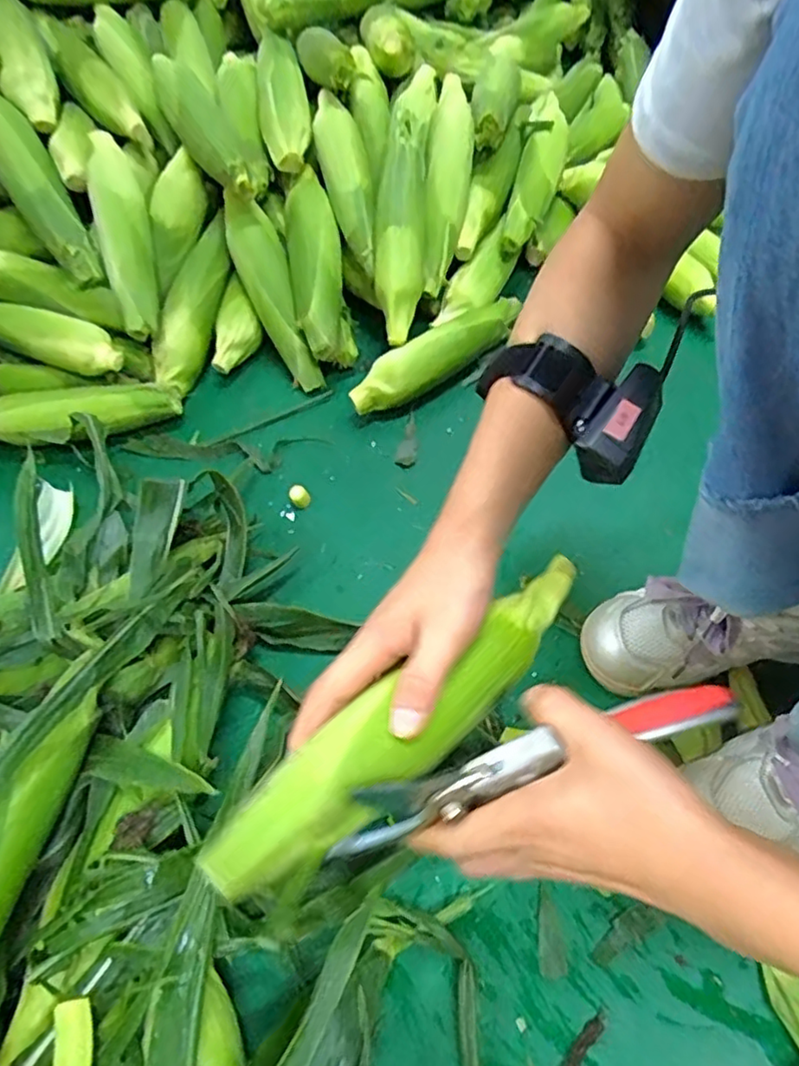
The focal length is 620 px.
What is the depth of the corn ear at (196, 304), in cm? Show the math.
Opposite edges: (218, 213), (170, 388)
Actual size ≈ 21.3 cm
Size in pixels = sqrt((218 - 170)^2 + (388 - 213)^2) = 181 px
Distance from the camera = focal length * actual size / size in pixels = 620 * 21.3 / 181 = 73.0 cm
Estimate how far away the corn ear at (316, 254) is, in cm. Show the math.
Opposite edges: (306, 165), (338, 366)
Actual size ≈ 23.3 cm
Size in pixels = sqrt((338 - 306)^2 + (366 - 165)^2) = 204 px
Distance from the camera = focal length * actual size / size in pixels = 620 * 23.3 / 204 = 70.8 cm
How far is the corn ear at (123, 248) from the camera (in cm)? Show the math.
Opposite edges: (104, 131), (141, 340)
Actual size ≈ 23.4 cm
Size in pixels = sqrt((141 - 104)^2 + (340 - 131)^2) = 212 px
Distance from the camera = focal length * actual size / size in pixels = 620 * 23.4 / 212 = 68.4 cm
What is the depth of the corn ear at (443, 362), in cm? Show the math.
Opposite edges: (351, 403), (520, 304)
Actual size ≈ 22.6 cm
Size in pixels = sqrt((520 - 351)^2 + (403 - 304)^2) = 196 px
Distance from the camera = focal length * actual size / size in pixels = 620 * 22.6 / 196 = 71.5 cm
